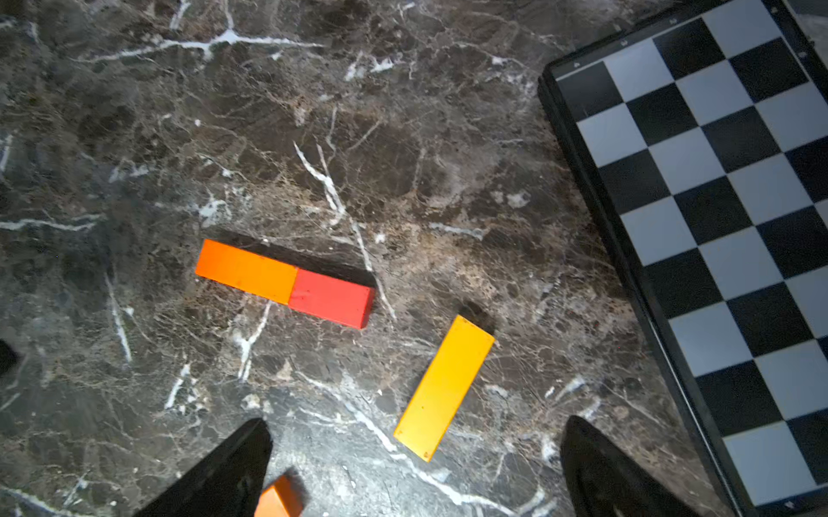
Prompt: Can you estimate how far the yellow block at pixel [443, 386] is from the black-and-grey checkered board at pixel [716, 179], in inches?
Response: That's roughly 8.2 inches.

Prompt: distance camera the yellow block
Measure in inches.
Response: Looks like 7.9 inches.

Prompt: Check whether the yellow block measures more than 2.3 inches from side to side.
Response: nope

